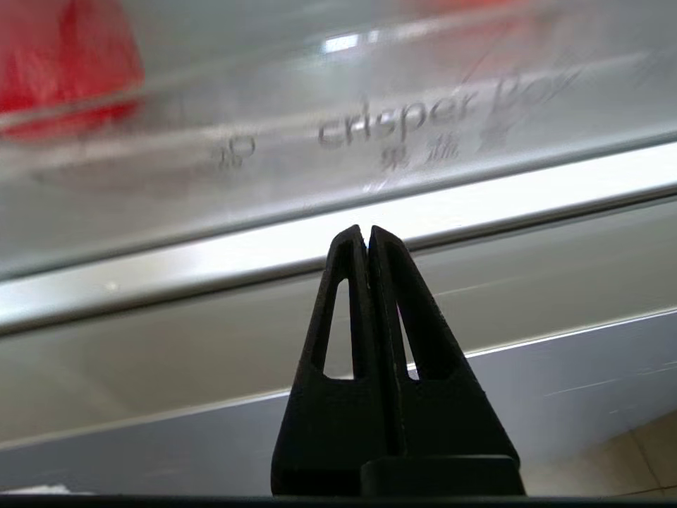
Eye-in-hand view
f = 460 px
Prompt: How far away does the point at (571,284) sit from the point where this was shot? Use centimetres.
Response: Approx. 21.3 cm

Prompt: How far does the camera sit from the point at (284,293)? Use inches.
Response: Approx. 8.6 in

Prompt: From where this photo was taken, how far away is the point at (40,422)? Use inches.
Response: Approx. 7.7 in

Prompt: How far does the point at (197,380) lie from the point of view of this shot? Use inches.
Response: Approx. 7.8 in

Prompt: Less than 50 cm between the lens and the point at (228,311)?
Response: Yes

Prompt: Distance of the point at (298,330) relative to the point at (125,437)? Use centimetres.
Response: Approx. 9.2 cm

